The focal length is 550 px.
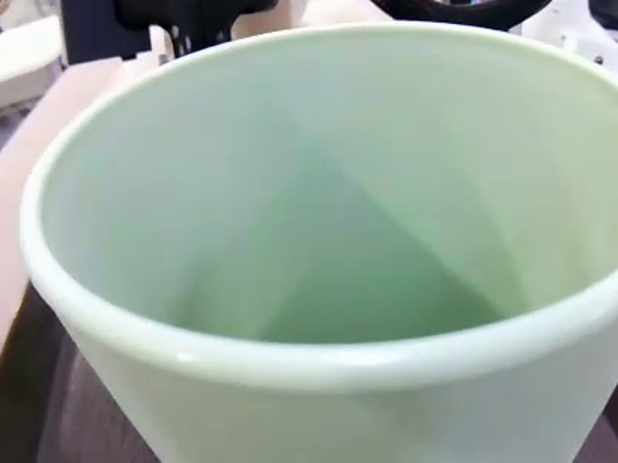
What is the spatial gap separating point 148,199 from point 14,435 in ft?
0.585

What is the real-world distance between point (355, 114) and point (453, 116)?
0.021 meters

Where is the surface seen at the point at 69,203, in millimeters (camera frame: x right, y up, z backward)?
(-37, 4, -79)

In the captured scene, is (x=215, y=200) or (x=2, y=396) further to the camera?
(x=2, y=396)

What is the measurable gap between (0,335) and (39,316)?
0.148 ft

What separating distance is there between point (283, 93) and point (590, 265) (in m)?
0.069

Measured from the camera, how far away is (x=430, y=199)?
119 millimetres

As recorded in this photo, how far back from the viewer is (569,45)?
783 millimetres

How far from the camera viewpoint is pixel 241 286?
0.400 feet

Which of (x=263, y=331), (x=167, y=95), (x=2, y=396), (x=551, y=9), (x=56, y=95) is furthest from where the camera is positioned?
(x=551, y=9)

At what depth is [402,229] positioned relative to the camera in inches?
4.90

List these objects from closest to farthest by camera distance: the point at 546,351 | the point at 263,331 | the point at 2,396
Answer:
the point at 546,351 → the point at 263,331 → the point at 2,396

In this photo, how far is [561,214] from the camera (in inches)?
3.80

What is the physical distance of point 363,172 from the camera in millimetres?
120

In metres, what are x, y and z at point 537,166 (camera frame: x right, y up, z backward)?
(0.044, 0.013, -0.099)

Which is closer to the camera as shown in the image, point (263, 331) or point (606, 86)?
point (606, 86)

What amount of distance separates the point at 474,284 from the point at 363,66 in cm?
5.5

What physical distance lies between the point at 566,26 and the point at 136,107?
2.856 feet

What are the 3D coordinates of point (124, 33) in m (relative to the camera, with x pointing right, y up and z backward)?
(-0.069, 0.073, -0.187)

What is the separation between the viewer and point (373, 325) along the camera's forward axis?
5.35 inches

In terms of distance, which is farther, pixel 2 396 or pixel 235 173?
pixel 2 396

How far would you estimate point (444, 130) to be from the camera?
110 millimetres

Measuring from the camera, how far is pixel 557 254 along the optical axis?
0.101m
